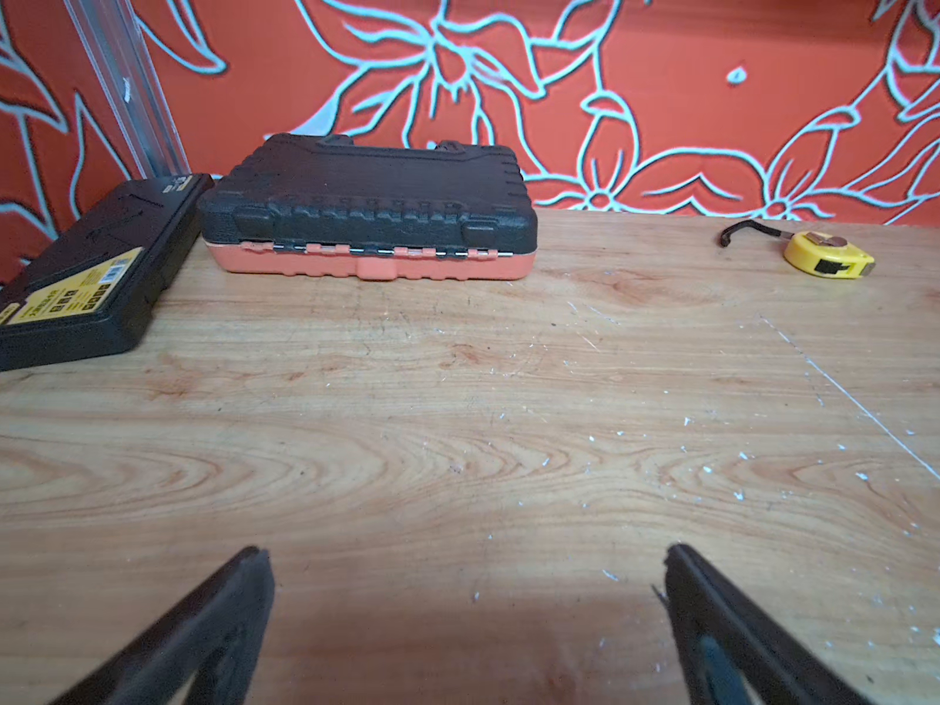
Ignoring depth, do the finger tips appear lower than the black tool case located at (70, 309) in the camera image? yes
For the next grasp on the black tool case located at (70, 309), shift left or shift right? left
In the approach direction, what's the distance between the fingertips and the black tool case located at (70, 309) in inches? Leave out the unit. 6.6
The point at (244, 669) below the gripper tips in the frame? yes
